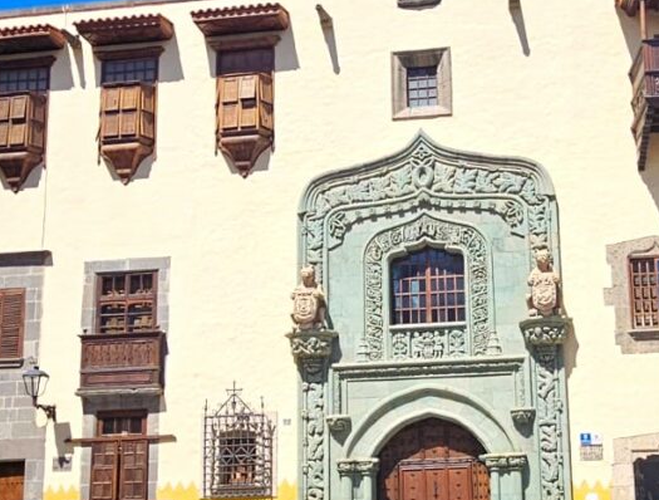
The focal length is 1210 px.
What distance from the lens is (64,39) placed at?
2389cm

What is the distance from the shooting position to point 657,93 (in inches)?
765

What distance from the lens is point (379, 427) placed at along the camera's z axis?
2121 centimetres

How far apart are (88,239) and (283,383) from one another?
187 inches

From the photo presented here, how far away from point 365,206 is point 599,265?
434cm

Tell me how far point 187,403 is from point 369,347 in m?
3.50

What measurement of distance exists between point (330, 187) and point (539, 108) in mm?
4076

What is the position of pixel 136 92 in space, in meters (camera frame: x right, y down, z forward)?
(-3.65, -2.99, 23.16)

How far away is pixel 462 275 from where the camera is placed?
850 inches

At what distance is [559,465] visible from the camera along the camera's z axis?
2031 cm

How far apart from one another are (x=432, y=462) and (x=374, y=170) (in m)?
5.30

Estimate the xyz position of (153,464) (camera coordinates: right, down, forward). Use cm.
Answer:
(-310, 379, 2228)

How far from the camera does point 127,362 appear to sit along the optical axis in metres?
22.4

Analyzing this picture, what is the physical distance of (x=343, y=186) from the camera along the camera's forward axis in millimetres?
22252

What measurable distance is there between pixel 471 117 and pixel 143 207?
21.0ft

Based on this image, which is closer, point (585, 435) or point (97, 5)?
point (585, 435)

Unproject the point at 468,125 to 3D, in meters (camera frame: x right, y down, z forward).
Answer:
(2.53, -2.27, 21.88)

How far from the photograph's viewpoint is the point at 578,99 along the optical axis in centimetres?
2140

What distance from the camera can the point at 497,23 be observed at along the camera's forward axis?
2193cm
